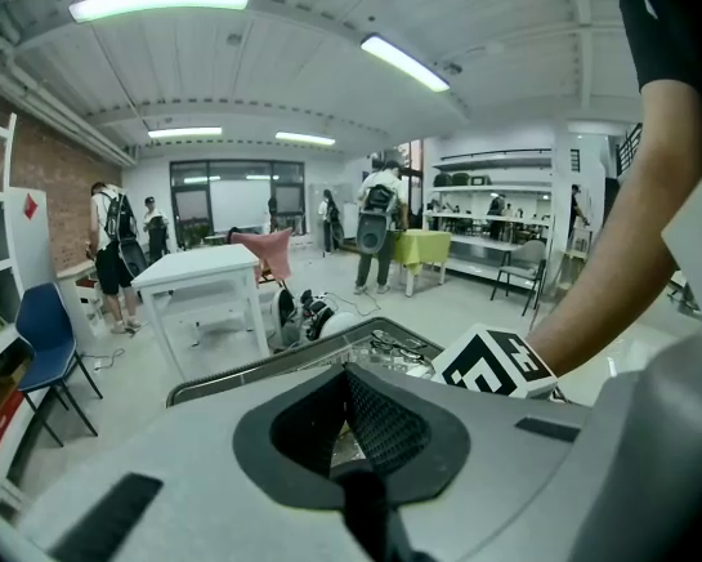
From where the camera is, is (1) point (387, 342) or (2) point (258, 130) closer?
(1) point (387, 342)

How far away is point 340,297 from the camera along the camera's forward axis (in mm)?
2351

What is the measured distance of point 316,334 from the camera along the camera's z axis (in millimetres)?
1193

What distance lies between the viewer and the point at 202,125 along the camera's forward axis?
228.5 cm

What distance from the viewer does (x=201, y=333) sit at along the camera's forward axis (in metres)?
1.51

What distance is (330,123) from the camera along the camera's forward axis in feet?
9.88

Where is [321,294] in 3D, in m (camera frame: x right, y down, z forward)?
(-0.365, 0.170, 2.404)

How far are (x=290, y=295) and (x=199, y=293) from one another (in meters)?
0.71

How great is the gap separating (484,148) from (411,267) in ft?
27.52

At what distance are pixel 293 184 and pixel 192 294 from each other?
461.9 cm

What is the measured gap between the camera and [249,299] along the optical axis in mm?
909

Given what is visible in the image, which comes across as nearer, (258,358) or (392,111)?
(258,358)

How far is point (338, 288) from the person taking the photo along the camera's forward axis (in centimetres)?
262.6

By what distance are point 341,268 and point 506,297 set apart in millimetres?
2578

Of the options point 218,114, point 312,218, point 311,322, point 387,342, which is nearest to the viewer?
point 387,342

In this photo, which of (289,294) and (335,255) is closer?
(289,294)

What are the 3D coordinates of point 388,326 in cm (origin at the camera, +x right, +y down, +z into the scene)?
(11.6, 14.2, 59.8)

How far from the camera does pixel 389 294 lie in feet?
8.02

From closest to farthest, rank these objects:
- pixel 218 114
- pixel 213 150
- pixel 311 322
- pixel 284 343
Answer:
1. pixel 311 322
2. pixel 284 343
3. pixel 218 114
4. pixel 213 150

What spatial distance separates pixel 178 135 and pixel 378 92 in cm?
383.9

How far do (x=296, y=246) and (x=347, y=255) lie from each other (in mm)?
1602

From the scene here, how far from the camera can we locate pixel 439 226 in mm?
3504

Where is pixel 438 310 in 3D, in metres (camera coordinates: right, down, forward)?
(0.951, 0.320, 2.044)
